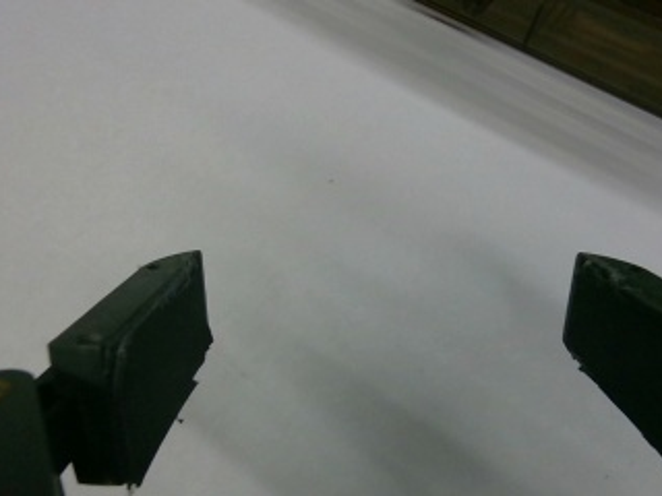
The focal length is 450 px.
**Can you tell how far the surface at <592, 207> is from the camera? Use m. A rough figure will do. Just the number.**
0.15

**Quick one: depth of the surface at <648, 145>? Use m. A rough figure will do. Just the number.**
0.16

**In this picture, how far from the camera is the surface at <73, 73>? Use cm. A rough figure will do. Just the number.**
19

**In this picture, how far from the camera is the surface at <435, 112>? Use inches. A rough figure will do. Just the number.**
7

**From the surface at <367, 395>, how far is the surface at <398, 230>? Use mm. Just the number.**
55

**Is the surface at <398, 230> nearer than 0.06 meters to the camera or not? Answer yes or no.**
No.

